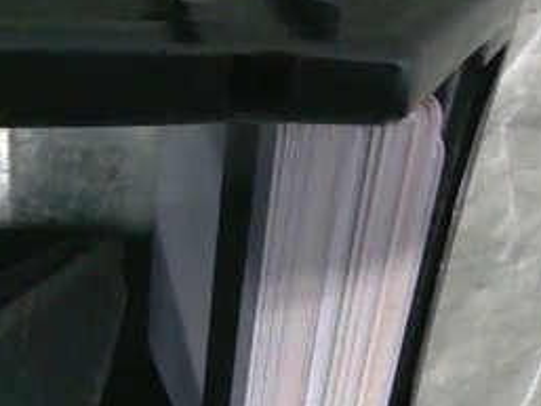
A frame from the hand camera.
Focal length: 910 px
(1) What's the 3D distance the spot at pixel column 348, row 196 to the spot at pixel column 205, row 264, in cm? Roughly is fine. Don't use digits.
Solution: Four centimetres.
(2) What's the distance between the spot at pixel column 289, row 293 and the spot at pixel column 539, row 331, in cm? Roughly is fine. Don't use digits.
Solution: Thirteen centimetres.
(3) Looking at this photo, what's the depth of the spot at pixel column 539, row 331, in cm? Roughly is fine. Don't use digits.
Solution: Twenty-four centimetres.
